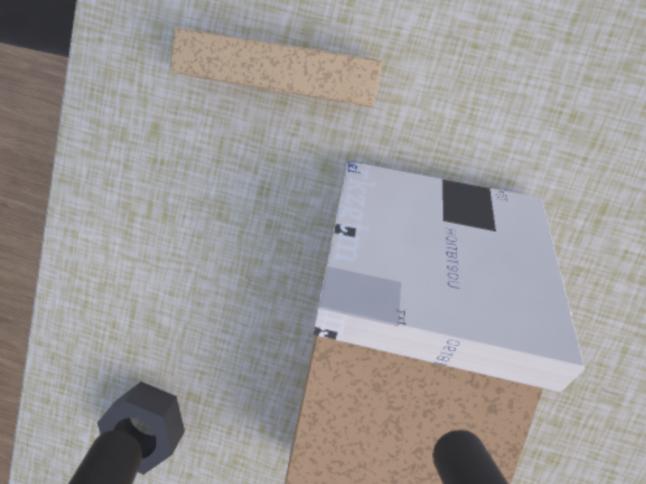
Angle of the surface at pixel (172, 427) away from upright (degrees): 1 deg
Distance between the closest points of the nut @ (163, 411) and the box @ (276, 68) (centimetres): 14.2 cm
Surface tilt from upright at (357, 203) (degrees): 32 deg
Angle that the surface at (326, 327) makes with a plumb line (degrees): 58 deg
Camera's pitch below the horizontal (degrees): 75 deg
